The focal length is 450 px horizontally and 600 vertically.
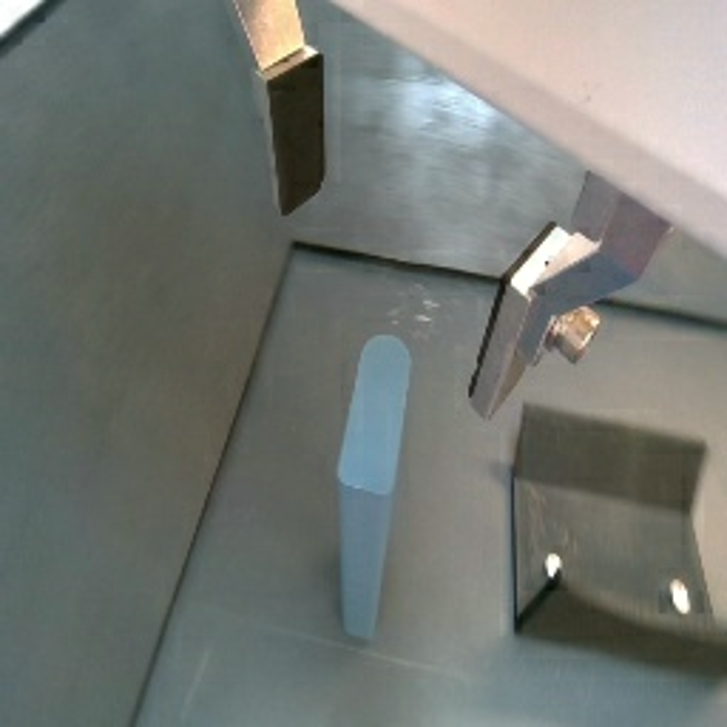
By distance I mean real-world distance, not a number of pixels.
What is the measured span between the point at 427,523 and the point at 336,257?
0.689 feet

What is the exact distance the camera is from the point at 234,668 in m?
0.259

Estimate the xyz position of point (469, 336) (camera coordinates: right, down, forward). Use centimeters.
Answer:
(9.8, -1.9, 37.9)

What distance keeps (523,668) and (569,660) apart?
0.028 metres

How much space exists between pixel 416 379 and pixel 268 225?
0.555ft

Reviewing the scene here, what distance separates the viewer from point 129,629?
24.8cm

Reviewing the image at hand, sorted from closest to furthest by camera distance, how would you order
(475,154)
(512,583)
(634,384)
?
(512,583)
(634,384)
(475,154)

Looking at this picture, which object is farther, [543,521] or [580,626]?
[543,521]

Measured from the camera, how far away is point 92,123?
29.2cm

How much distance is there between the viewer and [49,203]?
26.2 centimetres

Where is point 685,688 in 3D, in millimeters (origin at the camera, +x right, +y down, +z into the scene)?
(192, 141, 257)

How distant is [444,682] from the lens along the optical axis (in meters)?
0.257

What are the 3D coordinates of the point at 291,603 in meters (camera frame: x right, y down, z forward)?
(-0.040, 0.111, 0.277)

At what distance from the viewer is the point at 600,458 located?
0.984ft

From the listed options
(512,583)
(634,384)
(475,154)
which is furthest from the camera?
(475,154)

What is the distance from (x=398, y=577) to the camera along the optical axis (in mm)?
285

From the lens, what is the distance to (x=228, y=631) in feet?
0.882

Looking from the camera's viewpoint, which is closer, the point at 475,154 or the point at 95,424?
the point at 95,424

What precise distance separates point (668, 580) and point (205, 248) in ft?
1.187

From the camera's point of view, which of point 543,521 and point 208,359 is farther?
point 208,359

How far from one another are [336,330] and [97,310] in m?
0.179

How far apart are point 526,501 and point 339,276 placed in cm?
21.5

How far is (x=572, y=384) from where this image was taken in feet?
1.170
